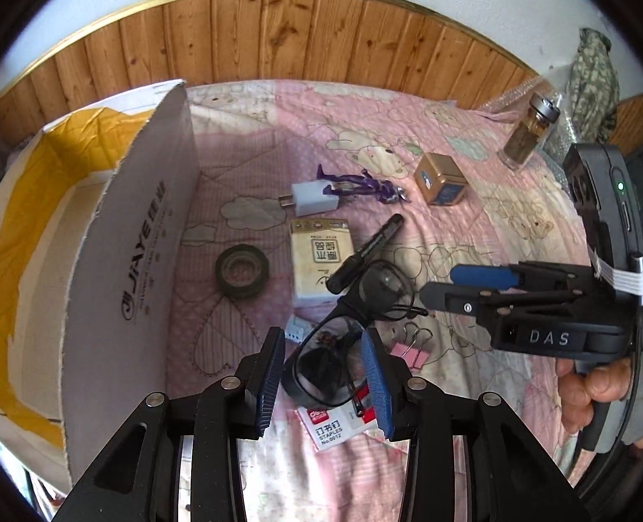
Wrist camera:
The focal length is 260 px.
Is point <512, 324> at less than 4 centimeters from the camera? No.
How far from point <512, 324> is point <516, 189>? About 42.4 centimeters.
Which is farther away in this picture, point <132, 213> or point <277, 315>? Point <277, 315>.
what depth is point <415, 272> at About 24.1 centimeters.
